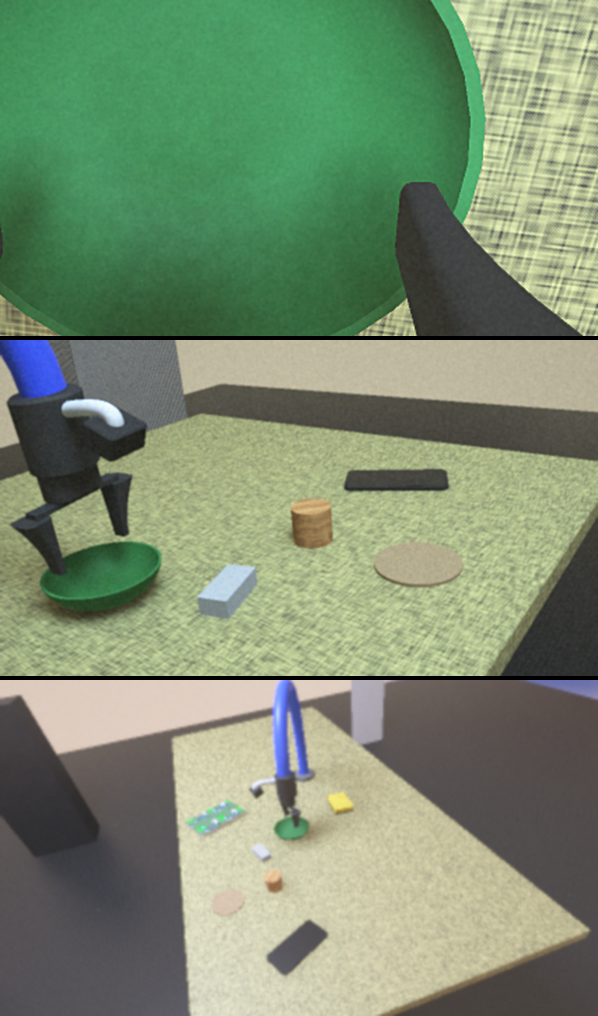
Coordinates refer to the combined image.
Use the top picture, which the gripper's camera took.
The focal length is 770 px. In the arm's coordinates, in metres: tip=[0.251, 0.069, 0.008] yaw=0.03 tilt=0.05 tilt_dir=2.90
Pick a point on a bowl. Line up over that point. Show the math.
Bowl: pixel (194, 105)
Going straight down, the gripper lands at: (219, 111)
Error right in the picture ≈ -0.006 m
Error up in the picture ≈ 0.001 m
Picture right, in the arm's axes = (cos(yaw), sin(yaw)) = (cos(0.03), sin(0.03)) = (1.000, 0.030)
Picture up, in the arm's axes = (-sin(yaw), cos(yaw)) = (-0.030, 1.000)
Move = error right × picture right + error up × picture up = -0.006 × (1.000, 0.030) + 0.001 × (-0.030, 1.000) = (-0.006, 0.001) m
Target = tip + move = (0.251, 0.069) + (-0.006, 0.001) = (0.245, 0.070) m
Distance to move = √((-0.006)² + 0.001²) = 0.006 m
Lined up before moving (within 0.02 m)? 0.006 < 0.02, so yes
